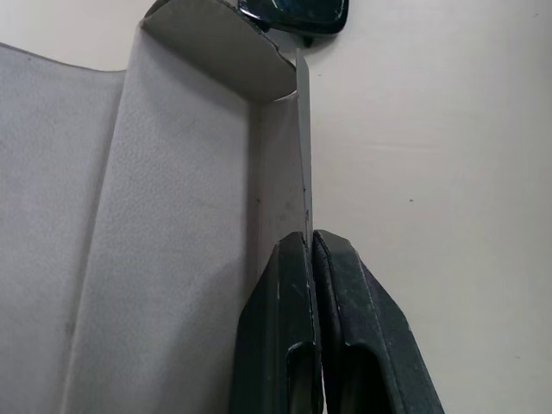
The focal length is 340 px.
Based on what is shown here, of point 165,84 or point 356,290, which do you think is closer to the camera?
point 356,290

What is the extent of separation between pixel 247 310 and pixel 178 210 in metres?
0.05

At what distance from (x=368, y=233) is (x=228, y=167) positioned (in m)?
0.06

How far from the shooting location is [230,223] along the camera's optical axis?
0.11 meters

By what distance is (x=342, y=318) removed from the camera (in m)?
0.06

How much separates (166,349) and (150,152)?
0.193 ft

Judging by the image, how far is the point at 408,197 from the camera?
13.1 centimetres

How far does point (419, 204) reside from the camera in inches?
5.15

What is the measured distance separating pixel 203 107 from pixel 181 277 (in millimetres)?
64

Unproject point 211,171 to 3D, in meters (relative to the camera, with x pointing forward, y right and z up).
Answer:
(0.118, -0.023, 0.013)

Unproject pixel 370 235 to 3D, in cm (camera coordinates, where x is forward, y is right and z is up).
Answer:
(12.3, 3.4, -1.0)

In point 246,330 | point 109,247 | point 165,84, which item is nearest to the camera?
point 246,330

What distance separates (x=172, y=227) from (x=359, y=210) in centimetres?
6.6

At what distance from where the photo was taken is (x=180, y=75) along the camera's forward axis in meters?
0.12

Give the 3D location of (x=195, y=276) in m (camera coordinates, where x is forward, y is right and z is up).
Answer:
(0.098, -0.024, -0.020)

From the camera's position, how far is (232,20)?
4.51 inches

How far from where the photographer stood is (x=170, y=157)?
0.11 meters

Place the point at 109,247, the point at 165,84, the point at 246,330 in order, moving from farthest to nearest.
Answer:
1. the point at 165,84
2. the point at 109,247
3. the point at 246,330

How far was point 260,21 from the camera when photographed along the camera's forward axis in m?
0.13

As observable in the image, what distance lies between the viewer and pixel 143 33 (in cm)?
11.9

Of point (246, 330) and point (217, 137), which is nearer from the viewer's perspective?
point (246, 330)
